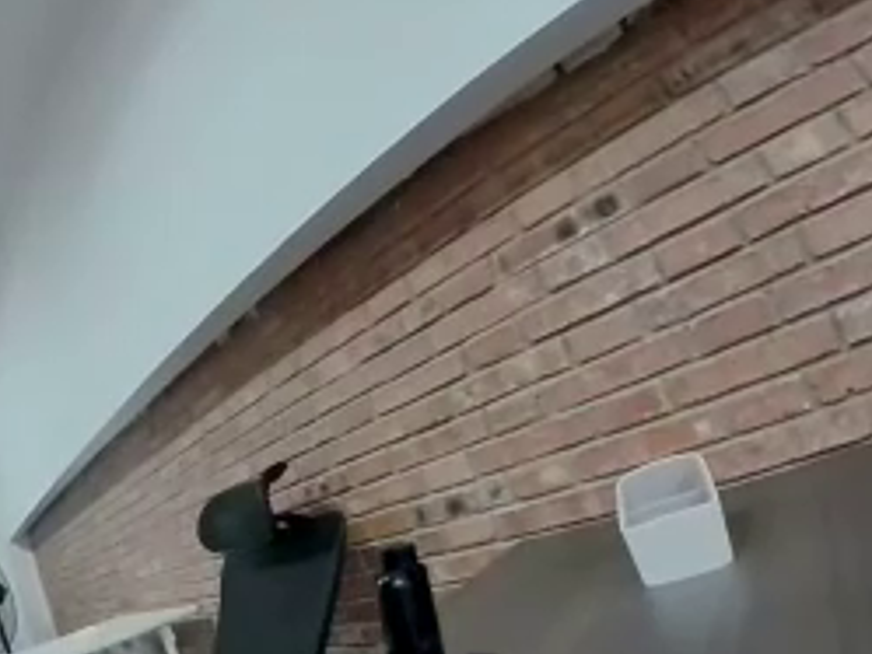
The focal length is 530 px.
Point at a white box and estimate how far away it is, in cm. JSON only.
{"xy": [674, 519], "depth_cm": 44.8}
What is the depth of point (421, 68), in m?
0.757
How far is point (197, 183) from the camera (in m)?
1.164
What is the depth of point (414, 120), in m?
0.777
